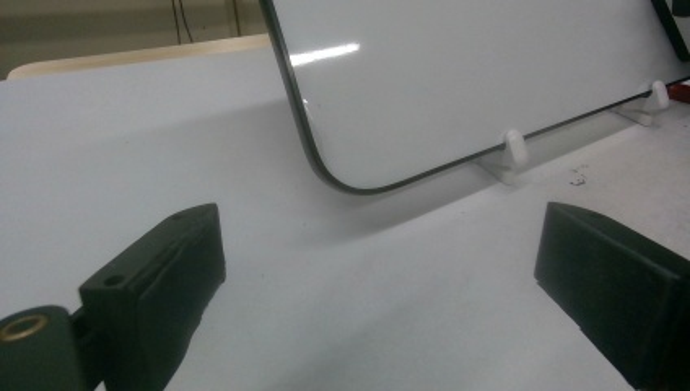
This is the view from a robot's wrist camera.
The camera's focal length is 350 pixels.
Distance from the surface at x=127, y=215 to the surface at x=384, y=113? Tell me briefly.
Estimated: 15.7 centimeters.
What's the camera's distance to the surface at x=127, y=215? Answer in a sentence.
Its depth is about 20.3 centimeters.
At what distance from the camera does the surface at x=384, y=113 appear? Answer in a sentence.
That's 18.7 centimeters.
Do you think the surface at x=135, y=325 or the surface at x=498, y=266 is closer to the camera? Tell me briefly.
The surface at x=135, y=325, I think.
